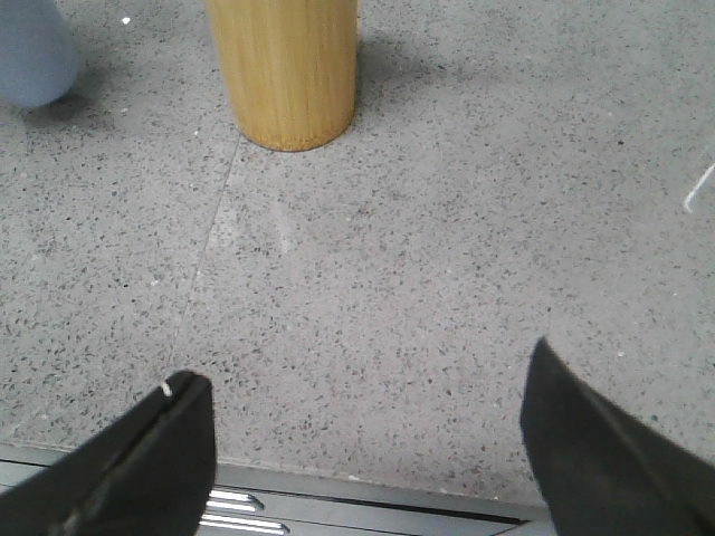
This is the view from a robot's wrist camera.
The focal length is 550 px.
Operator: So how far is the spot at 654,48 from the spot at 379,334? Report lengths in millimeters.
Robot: 297
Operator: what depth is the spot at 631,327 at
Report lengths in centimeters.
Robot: 28.1
